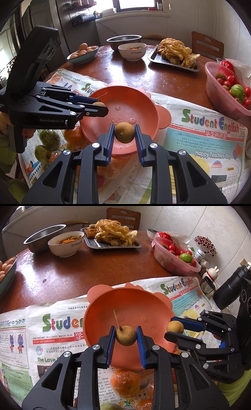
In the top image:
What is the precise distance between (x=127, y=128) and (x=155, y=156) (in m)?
0.049

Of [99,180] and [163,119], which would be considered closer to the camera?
[99,180]

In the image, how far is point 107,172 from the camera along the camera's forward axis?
0.095 metres

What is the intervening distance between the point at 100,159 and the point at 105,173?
0.052 m

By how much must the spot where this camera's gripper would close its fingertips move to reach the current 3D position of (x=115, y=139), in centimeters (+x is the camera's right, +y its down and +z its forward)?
(-1.7, 2.5, 2.6)

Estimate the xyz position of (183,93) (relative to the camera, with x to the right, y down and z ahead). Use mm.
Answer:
(151, -27, 214)

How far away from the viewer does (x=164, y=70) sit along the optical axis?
0.293m

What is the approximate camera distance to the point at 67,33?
23.41 inches

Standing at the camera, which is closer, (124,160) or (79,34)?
(124,160)

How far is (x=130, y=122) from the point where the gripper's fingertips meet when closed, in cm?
4.8

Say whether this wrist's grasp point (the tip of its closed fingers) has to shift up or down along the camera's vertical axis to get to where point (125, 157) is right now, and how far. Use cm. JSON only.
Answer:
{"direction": "down", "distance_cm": 5.0}

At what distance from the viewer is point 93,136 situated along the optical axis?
15.0 cm

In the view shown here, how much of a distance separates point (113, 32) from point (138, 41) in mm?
844

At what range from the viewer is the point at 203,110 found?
15.6 centimetres

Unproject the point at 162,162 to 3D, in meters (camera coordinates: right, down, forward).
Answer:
(0.028, 0.043, 0.057)

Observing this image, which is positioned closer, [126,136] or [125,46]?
[126,136]

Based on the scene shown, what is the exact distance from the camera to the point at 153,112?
161 millimetres

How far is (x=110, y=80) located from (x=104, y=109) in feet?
0.503

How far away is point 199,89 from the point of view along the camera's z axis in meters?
0.215

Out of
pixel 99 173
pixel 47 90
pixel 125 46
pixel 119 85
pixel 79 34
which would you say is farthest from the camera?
pixel 79 34

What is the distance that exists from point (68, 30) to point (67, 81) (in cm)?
72.0

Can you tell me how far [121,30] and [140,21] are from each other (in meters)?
0.256

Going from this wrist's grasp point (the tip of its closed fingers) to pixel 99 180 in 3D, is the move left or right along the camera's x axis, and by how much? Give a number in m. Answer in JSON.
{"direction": "left", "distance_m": 0.037}

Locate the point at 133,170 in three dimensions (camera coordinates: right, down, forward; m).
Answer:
(0.013, 0.102, 0.121)

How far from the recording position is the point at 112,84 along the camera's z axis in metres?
0.221

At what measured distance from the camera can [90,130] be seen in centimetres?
16.4

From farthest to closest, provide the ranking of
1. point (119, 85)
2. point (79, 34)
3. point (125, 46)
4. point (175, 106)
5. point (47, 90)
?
point (79, 34), point (125, 46), point (119, 85), point (175, 106), point (47, 90)
